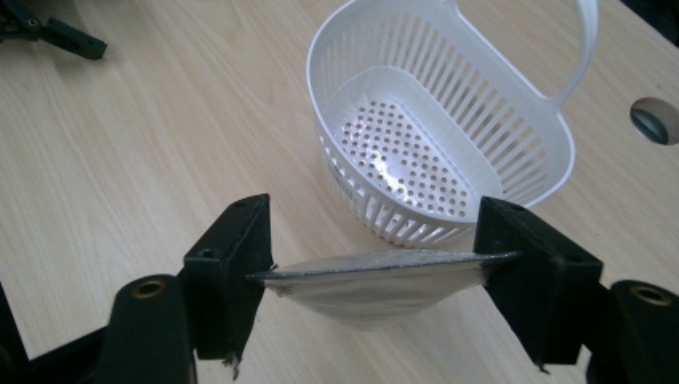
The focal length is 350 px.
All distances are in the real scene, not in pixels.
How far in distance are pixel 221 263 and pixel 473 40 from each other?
0.208 meters

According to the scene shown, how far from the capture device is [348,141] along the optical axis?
0.292 m

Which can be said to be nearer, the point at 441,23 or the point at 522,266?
the point at 522,266

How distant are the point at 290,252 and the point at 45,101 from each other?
0.829ft

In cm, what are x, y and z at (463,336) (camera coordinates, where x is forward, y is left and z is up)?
(24.5, -8.8, -10.2)

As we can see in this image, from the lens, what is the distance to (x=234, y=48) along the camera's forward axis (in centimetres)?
32.4

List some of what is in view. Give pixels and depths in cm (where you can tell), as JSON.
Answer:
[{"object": "small clear pouch", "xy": [377, 288]}, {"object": "white basket", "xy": [447, 151], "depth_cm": 28.5}]

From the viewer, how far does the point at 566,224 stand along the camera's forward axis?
0.276 meters

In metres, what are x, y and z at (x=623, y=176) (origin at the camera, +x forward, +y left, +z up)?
(0.292, -0.241, 0.013)

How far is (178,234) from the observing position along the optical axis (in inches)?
10.34

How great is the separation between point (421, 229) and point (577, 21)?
30.8cm

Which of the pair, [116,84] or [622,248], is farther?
[116,84]

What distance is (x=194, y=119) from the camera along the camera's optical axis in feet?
0.974

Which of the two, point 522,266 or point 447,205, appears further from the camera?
point 447,205

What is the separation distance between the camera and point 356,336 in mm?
242

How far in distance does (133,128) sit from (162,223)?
90mm

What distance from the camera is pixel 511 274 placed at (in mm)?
82

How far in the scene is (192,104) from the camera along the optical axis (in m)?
0.302
